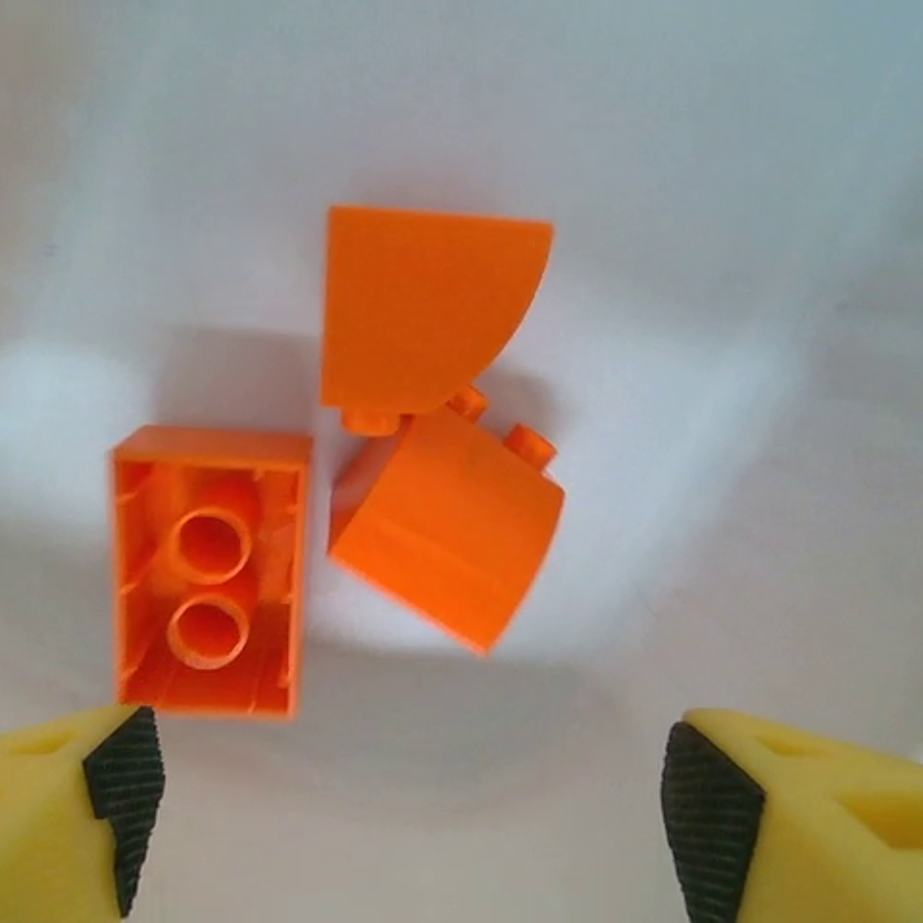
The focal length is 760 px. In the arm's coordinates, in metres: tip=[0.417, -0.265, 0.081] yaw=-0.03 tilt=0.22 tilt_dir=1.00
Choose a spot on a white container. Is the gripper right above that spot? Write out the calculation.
White container: pixel (62, 200)
Going straight down, the gripper lands at: (380, 561)
Offset right in the picture ≈ -0.052 m
Offset up in the picture ≈ 0.069 m
Picture right, in the arm's axes = (cos(yaw), sin(yaw)) = (cos(-0.03), sin(-0.03)) = (1.000, -0.030)
Picture up, in the arm's axes = (-sin(yaw), cos(yaw)) = (0.030, 1.000)
Move = offset right × picture right + offset up × picture up = -0.052 × (1.000, -0.030) + 0.069 × (0.030, 1.000) = (-0.050, 0.071) m
Goal = tip + move = (0.417, -0.265) + (-0.050, 0.071) = (0.367, -0.194) m
Distance to move = √((-0.050)² + 0.071²) = 0.087 m
Lined up (within 0.02 m)? 0.087 ≥ 0.02, so no
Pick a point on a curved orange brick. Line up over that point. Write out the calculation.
Curved orange brick: pixel (431, 289)
Going straight down, the gripper lands at: (380, 561)
Offset right in the picture ≈ 0.006 m
Offset up in the picture ≈ 0.054 m
Picture right, in the arm's axes = (cos(yaw), sin(yaw)) = (cos(-0.03), sin(-0.03)) = (1.000, -0.030)
Picture up, in the arm's axes = (-sin(yaw), cos(yaw)) = (0.030, 1.000)
Move = offset right × picture right + offset up × picture up = 0.006 × (1.000, -0.030) + 0.054 × (0.030, 1.000) = (0.008, 0.054) m
Goal = tip + move = (0.417, -0.265) + (0.008, 0.054) = (0.425, -0.211) m
Distance to move = √(0.008² + 0.054²) = 0.055 m
Lined up already (within 0.02 m)? 0.055 ≥ 0.02, so no
